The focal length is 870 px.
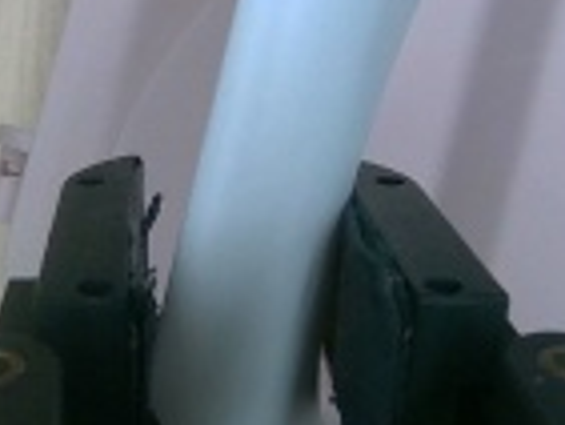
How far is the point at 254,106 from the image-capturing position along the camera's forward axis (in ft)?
0.312

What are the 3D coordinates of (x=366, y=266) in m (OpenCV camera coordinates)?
(0.009, 0.006, 0.094)

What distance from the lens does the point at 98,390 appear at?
0.084 meters

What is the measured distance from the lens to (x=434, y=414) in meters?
0.085

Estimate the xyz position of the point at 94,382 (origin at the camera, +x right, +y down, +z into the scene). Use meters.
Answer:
(-0.019, 0.017, 0.084)

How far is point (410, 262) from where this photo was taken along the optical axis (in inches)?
3.52

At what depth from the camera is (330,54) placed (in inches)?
3.71

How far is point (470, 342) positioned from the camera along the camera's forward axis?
0.275 ft

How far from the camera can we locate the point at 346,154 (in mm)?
99

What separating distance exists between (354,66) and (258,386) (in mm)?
38

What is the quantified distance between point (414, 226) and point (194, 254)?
2.5cm

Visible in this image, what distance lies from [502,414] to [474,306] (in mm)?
10

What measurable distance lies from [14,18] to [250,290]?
0.238 m

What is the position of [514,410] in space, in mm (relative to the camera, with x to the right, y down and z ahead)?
(20, 17, 77)

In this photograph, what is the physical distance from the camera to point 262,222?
0.098 m

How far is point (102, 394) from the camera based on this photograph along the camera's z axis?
3.31 inches
